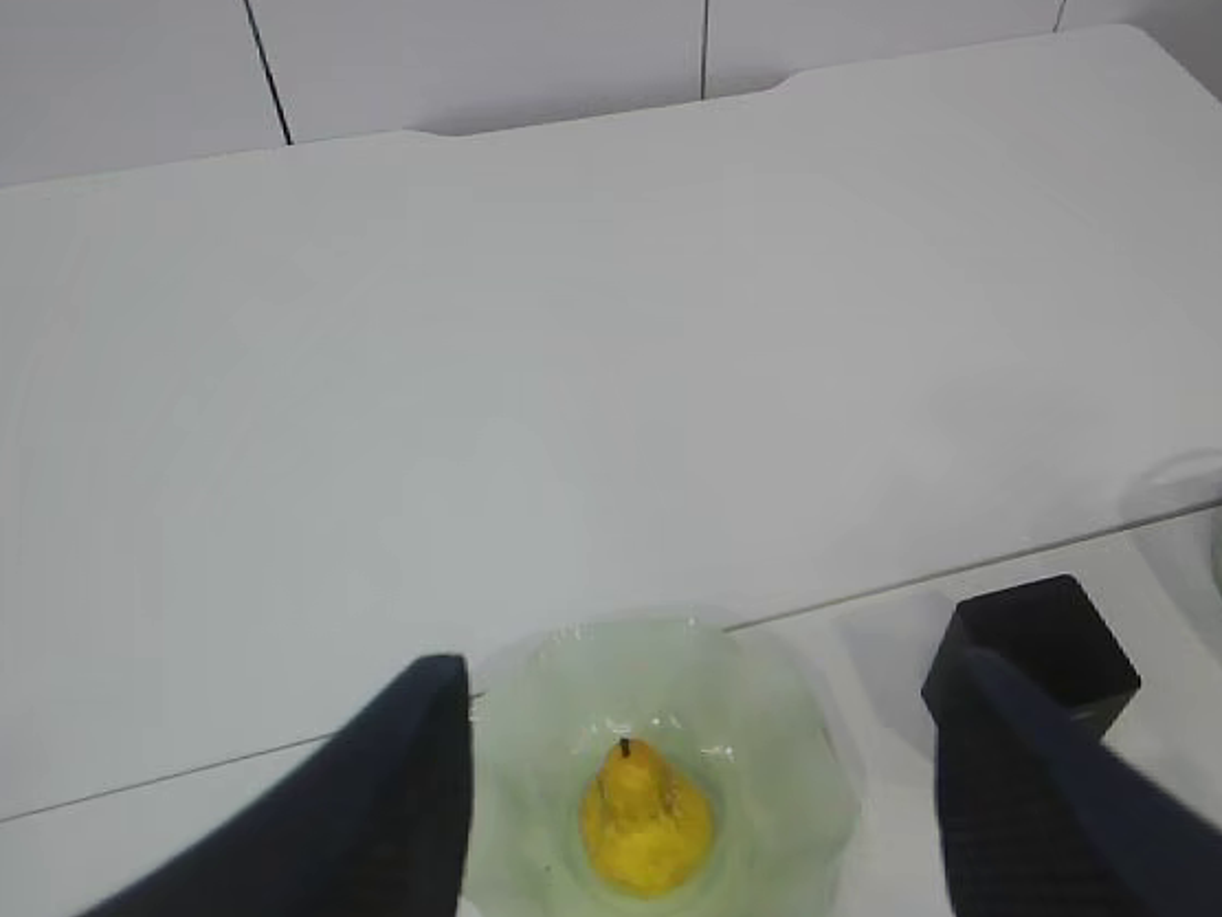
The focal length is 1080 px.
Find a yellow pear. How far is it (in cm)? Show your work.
Position in the image: (647, 821)
Opposite edges: (589, 781), (696, 870)
Apparent span = √((696 − 589)² + (870 − 781)²) = 139 px
Real span ≈ 7.2 cm
Distance = focal length × real span ÷ apparent span = 1080 × 7.2 ÷ 139 = 55.9 cm
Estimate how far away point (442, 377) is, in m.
0.839
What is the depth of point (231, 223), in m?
0.945
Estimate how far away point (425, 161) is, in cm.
100.9
